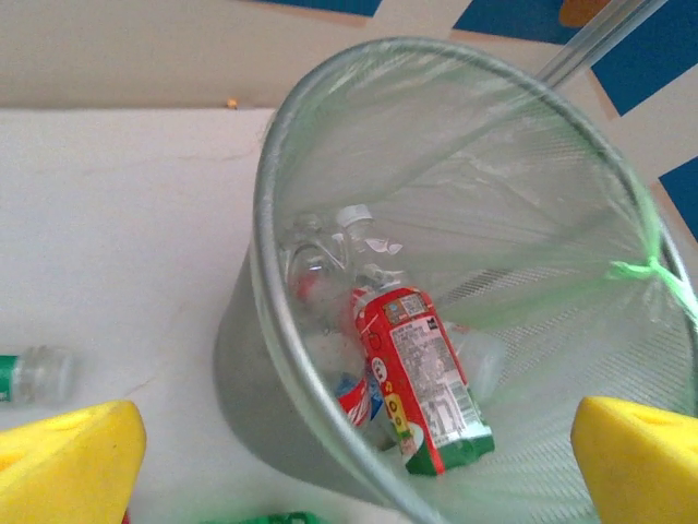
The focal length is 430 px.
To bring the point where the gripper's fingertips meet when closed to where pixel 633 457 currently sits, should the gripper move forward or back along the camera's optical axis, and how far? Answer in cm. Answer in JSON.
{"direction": "back", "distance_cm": 1.8}

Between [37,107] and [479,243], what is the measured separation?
0.438 metres

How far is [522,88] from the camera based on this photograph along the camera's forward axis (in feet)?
0.868

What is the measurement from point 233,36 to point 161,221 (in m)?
0.204

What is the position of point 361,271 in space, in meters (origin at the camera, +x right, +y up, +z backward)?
(0.009, -0.008, -0.330)

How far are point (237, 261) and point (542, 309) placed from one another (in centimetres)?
28.7

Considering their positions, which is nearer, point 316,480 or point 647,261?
point 647,261

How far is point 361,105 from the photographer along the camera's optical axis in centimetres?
23.5

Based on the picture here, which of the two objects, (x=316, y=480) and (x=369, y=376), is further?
(x=316, y=480)

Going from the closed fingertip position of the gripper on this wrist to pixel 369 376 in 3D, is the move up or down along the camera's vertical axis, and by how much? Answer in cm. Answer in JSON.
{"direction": "down", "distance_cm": 4.8}

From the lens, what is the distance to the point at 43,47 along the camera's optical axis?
0.378m

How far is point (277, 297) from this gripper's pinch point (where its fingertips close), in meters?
0.060

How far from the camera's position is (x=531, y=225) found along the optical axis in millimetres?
310

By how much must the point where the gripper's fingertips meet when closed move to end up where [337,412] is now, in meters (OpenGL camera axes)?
(-0.005, -0.013, -0.044)

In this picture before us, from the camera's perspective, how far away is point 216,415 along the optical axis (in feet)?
1.223

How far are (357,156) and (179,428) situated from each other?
269mm

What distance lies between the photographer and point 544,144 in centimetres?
28.2

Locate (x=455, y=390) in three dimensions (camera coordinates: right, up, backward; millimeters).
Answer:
(70, -85, -281)

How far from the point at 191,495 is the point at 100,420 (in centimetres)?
31.5

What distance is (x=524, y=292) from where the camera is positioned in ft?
1.076

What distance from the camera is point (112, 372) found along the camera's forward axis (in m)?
0.352

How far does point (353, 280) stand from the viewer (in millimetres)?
331

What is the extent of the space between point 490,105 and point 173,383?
0.331 m

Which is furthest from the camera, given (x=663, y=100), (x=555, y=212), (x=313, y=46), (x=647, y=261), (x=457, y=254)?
(x=663, y=100)

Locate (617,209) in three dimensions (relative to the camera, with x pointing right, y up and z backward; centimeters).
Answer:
(17.4, 3.4, -27.6)

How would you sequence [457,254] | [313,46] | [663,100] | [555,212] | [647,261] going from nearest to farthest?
[647,261] < [555,212] < [457,254] < [313,46] < [663,100]

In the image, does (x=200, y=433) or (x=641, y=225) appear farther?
(x=200, y=433)
